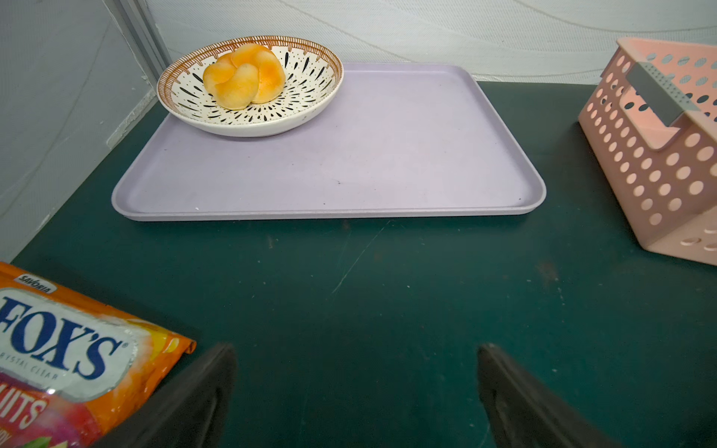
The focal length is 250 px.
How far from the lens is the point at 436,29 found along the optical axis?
1.164ft

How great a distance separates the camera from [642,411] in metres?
0.139

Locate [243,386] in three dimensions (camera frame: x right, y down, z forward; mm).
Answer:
(-63, 91, 143)

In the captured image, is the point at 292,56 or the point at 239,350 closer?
the point at 239,350

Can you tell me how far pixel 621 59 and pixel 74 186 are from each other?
0.595 metres

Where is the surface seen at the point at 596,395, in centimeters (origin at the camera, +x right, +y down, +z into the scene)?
(13.8, 9.6, 14.3)

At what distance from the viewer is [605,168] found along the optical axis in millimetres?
250

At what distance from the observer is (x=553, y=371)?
15.0cm

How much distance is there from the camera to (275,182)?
9.29 inches

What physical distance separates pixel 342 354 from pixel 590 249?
0.690 ft

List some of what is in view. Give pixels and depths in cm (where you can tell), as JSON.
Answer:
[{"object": "lilac tray", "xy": [387, 155], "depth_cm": 26.1}, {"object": "patterned plate", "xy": [310, 105]}, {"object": "candy bag", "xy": [70, 350], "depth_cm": 13.3}, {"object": "bun", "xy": [245, 75], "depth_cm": 28.0}]

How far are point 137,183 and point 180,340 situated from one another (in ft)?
0.528

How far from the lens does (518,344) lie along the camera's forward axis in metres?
0.159

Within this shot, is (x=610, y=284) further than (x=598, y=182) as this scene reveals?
No

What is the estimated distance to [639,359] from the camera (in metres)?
0.155

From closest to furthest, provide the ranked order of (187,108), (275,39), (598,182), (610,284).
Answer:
(610,284)
(598,182)
(187,108)
(275,39)

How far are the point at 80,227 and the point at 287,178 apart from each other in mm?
171

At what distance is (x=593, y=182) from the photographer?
246 mm
